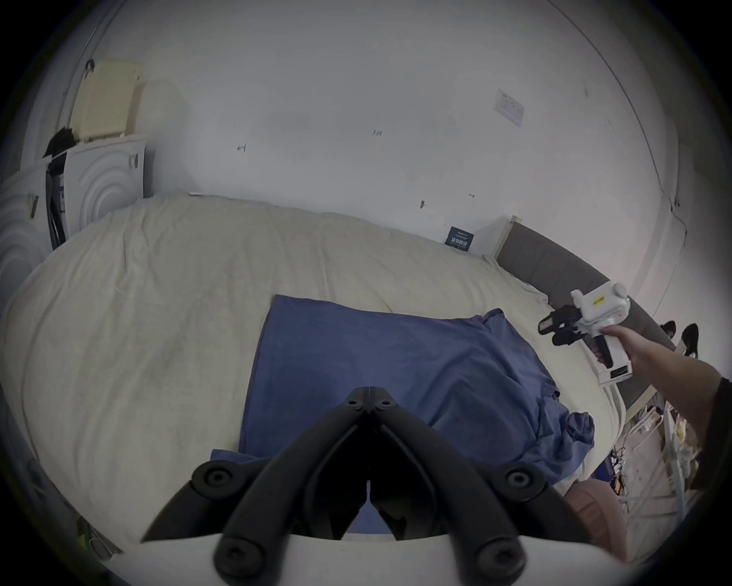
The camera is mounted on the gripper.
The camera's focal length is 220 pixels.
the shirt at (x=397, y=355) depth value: 33.5 cm
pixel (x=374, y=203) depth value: 105.7 cm
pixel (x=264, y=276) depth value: 40.6 cm
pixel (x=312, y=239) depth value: 63.8 cm
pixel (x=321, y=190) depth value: 98.7 cm
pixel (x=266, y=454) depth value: 16.3 cm
